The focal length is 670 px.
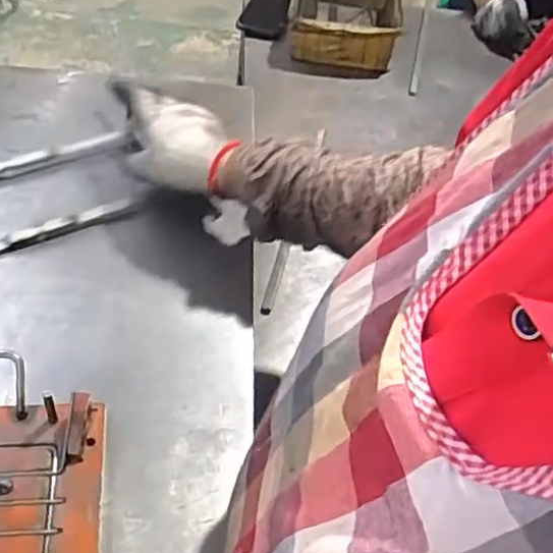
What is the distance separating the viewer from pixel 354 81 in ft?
3.58

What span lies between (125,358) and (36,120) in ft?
1.07

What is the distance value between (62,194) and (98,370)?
8.30 inches

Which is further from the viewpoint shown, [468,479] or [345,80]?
[345,80]

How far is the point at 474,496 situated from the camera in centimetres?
19.1

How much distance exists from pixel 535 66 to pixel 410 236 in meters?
0.10

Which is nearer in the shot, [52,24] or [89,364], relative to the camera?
[89,364]

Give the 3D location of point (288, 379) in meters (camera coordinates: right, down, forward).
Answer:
(0.006, 0.051, 0.334)

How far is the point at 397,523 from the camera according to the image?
20.8 centimetres

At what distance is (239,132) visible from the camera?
75.7 cm

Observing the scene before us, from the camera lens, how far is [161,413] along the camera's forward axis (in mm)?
504

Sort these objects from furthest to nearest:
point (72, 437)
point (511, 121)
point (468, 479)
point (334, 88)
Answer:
1. point (334, 88)
2. point (72, 437)
3. point (511, 121)
4. point (468, 479)

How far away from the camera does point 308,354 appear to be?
32.1 cm

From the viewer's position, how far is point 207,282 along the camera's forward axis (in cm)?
59.6

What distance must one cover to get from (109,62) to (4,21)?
37.9cm

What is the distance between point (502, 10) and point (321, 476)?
3.892ft

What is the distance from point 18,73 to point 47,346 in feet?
1.30

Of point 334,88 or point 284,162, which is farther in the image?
point 334,88

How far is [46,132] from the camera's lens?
0.69 m

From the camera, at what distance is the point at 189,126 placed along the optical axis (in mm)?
584

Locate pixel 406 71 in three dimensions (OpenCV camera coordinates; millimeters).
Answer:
(214, -338, 1131)

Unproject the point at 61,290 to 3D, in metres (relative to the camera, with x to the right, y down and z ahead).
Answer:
(-0.185, 0.012, 0.566)

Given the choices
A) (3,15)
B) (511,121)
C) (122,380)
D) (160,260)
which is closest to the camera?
(511,121)
